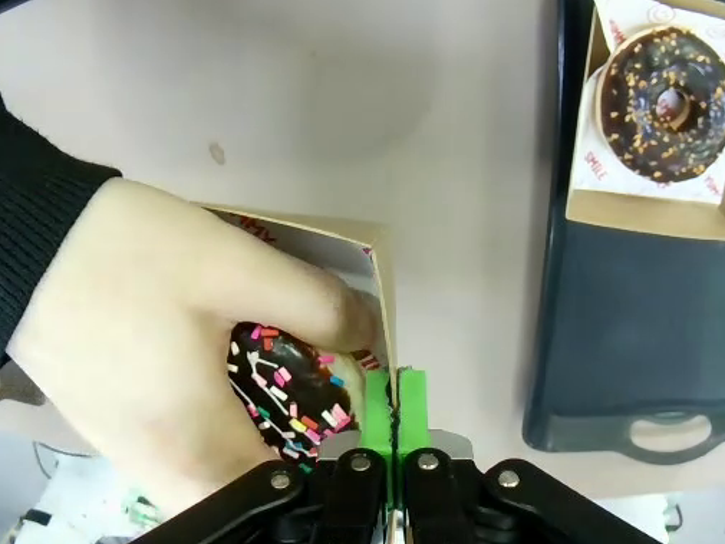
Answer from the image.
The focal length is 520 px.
distance from the point at [151, 208] to the point at [645, 250]?
(1) 12.5 inches (2) 8.7 inches
(1) 12.5 inches

Which is nearer in depth, the point at [645, 250] or the point at [685, 534]?
(1) the point at [645, 250] (2) the point at [685, 534]
(1) the point at [645, 250]

Please report the distance between the lens and the point at [572, 398].
(1) 25.7 inches (2) 15.5 inches (3) 42.4 inches (4) 9.4 inches
(2) 15.5 inches

How long would a straight line from the point at [444, 164] to the point at [685, 534] be?
(1) 154.8 inches (2) 30.3 inches (3) 89.9 inches (4) 52.2 inches
(3) 89.9 inches

What distance is the point at [210, 428] from the camera at?
(1) 24.5 inches (2) 51.0 inches (3) 5.7 inches (4) 11.8 inches
(3) 5.7 inches

